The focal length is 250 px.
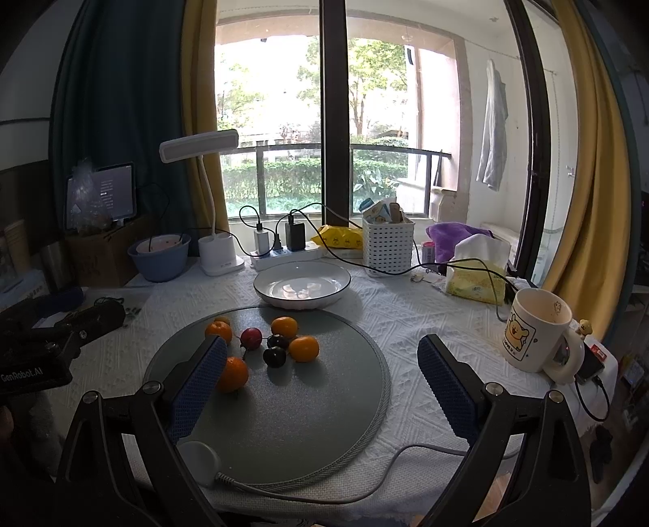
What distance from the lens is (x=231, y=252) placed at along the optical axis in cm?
59.7

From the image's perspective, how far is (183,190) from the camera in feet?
1.794

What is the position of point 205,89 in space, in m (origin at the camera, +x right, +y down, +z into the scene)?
(-0.260, -0.397, 0.417)

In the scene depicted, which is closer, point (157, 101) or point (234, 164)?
point (157, 101)

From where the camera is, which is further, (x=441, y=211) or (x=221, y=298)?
(x=441, y=211)

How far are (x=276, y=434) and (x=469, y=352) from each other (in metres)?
0.262

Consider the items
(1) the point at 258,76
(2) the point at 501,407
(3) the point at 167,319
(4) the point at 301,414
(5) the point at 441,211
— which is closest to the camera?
(2) the point at 501,407

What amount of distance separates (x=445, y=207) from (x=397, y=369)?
2116 mm

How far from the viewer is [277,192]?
2.047 metres

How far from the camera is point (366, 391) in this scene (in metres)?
0.247

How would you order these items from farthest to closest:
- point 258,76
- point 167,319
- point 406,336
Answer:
point 258,76, point 167,319, point 406,336

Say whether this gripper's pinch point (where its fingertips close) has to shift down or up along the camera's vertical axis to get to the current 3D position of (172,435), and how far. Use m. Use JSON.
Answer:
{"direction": "down", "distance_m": 0.018}

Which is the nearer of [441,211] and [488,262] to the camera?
[488,262]

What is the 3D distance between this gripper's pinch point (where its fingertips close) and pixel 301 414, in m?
0.148

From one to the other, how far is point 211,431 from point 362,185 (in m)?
2.241

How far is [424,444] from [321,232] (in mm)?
536

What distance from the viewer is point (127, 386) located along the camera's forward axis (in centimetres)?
22.2

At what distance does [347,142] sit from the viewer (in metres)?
0.609

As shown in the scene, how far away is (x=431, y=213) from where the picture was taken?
2.142 m

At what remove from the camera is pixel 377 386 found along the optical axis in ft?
0.830

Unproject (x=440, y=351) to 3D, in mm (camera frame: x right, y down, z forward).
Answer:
(49, 35, 91)

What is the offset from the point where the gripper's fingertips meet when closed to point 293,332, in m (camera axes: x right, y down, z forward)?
(-0.038, 0.054, 0.198)

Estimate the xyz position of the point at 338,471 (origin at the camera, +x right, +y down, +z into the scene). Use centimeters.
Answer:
(1.6, 17.8, 16.2)

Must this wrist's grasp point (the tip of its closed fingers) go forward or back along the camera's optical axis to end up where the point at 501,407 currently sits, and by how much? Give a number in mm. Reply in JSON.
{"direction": "back", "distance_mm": 76}

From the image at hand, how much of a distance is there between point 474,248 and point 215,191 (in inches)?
23.06

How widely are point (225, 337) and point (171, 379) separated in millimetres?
255

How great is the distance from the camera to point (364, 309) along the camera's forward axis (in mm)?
409
